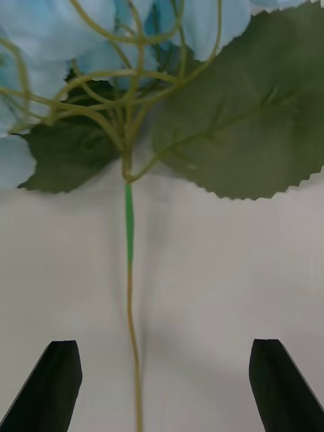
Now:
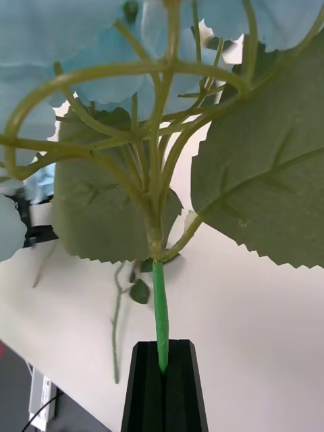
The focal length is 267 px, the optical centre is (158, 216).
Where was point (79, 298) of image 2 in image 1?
out of view
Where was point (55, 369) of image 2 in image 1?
out of view
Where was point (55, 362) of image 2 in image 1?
out of view
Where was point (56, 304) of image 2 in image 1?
out of view
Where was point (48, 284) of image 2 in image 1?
out of view
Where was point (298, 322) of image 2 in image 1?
[242, 218]
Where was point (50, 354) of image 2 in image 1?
out of view
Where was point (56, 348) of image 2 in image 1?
out of view
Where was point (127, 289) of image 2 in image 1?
out of view
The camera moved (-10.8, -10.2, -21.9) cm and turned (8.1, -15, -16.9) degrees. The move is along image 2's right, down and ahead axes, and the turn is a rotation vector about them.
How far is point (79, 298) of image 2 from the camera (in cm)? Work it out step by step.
Same point in image 1: out of view, so can't triangulate
Depth by eye: about 49.9 cm
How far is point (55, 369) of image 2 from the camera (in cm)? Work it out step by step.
Same point in image 1: out of view, so can't triangulate
Depth by eye: about 51.4 cm
